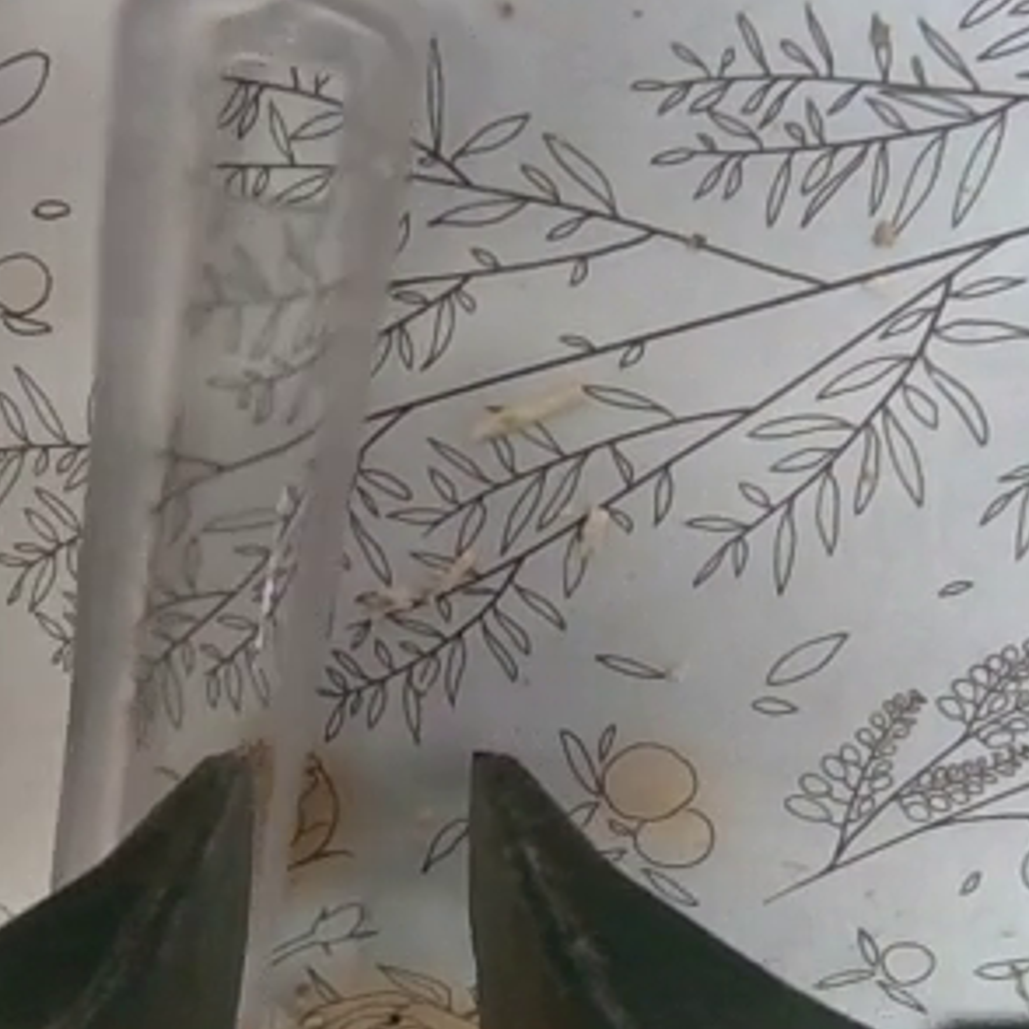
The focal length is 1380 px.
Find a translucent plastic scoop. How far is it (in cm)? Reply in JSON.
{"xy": [267, 71], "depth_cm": 13.1}
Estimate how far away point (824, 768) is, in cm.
14.8
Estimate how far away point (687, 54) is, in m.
0.125
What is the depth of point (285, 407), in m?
0.143
